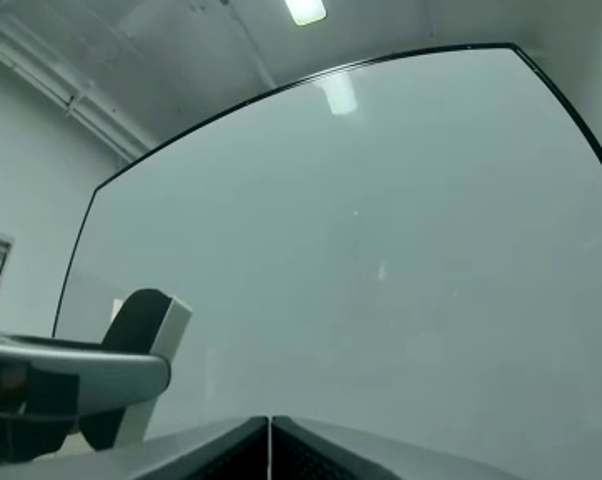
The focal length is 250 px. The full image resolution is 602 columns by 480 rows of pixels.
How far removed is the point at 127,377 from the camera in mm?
91

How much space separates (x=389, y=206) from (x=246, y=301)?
211 mm

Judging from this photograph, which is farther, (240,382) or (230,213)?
(230,213)

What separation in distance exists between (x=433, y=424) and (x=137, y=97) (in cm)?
305.4

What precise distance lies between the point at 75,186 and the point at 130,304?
220.4cm

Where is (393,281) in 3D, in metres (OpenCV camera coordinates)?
(0.098, 0.041, 0.260)

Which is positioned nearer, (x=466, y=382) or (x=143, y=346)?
(x=143, y=346)

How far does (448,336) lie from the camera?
21.6 centimetres

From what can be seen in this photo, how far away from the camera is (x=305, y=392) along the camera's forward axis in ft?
0.754

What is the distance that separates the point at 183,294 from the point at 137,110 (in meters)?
2.731

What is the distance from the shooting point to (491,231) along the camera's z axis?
251 millimetres

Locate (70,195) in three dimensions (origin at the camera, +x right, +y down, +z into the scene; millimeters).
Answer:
(-1733, -440, 1491)

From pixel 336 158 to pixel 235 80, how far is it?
242.5cm

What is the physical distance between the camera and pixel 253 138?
0.464m

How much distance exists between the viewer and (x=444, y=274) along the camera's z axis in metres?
0.246

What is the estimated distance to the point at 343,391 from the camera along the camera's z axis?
22.0 centimetres

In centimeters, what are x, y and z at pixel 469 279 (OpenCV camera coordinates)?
(17.3, 3.4, 23.5)

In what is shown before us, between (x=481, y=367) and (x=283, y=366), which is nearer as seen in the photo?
(x=481, y=367)

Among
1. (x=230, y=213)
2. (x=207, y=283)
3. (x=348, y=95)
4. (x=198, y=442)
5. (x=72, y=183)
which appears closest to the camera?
(x=198, y=442)

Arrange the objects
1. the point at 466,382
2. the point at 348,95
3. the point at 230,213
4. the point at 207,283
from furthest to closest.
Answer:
the point at 348,95
the point at 230,213
the point at 207,283
the point at 466,382

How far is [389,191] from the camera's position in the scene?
0.313 m

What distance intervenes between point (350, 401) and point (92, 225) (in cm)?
79.6

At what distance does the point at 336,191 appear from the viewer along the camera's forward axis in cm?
34.0
